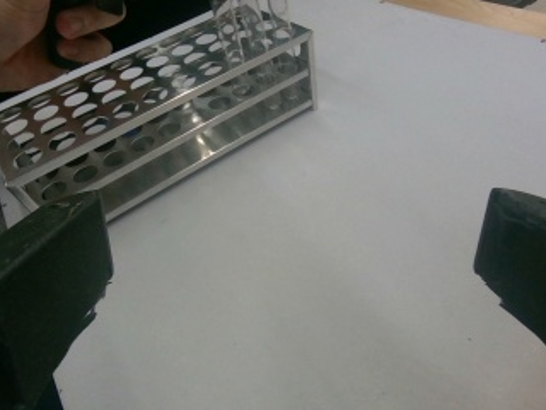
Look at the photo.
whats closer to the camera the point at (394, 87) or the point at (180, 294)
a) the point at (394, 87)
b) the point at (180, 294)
b) the point at (180, 294)
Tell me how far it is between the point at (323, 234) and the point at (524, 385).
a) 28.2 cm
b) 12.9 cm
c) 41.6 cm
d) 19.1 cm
b) 12.9 cm
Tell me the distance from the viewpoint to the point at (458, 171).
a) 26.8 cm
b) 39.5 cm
a) 26.8 cm
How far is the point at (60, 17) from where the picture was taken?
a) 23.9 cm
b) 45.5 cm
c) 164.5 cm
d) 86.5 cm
a) 23.9 cm
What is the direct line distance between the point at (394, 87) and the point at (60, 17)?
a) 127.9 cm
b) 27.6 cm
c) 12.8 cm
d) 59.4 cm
b) 27.6 cm
